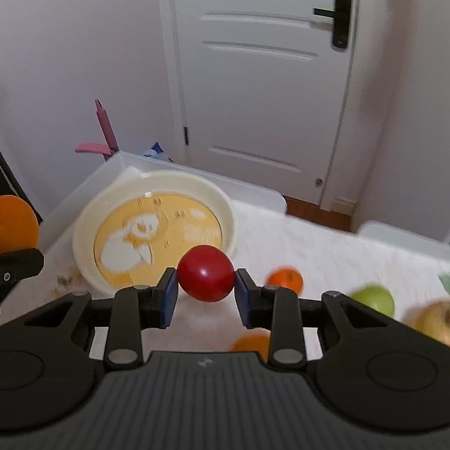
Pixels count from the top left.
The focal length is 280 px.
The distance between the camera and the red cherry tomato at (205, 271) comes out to 0.13 m.
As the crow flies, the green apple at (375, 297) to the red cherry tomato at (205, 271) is 0.20 m.
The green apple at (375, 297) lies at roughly 0.23 m from the camera.
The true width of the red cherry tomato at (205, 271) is 0.03 m.
